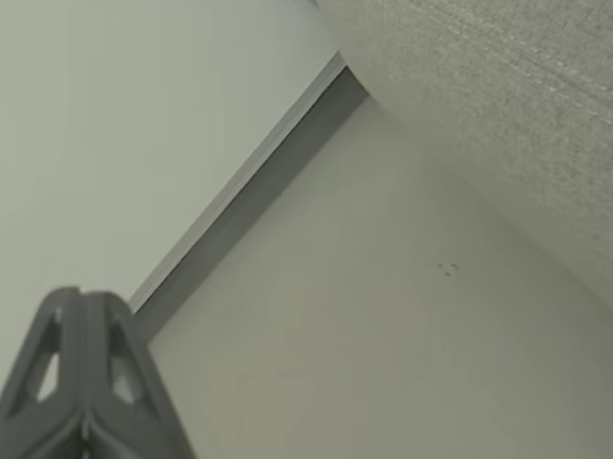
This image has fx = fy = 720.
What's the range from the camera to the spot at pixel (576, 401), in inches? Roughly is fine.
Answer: roughly 22 inches
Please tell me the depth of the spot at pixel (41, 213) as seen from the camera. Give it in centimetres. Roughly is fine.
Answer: roughly 76 centimetres
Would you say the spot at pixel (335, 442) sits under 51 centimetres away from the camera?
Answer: no
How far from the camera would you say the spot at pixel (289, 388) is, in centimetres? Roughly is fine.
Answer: roughly 73 centimetres
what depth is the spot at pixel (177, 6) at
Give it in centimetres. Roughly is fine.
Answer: roughly 71 centimetres
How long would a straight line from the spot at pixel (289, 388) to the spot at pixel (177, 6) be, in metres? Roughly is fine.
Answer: roughly 0.40 metres
